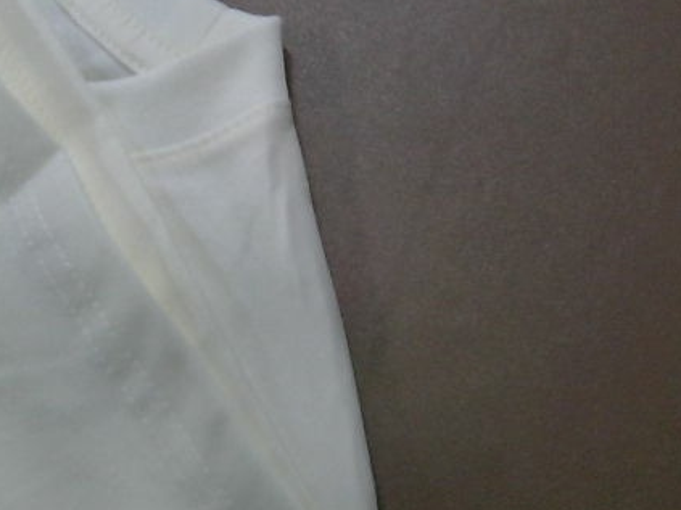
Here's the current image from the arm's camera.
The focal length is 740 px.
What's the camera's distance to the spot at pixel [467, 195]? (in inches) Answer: The distance between the lens and the spot at pixel [467, 195] is 6.7 in.
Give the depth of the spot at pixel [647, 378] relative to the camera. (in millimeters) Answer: The range from the camera to the spot at pixel [647, 378] is 158 mm.
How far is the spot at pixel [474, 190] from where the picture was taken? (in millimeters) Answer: The camera is separated from the spot at pixel [474, 190] by 171 mm.
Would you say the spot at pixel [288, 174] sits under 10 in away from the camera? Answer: yep
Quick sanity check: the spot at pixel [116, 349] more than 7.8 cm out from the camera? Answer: yep
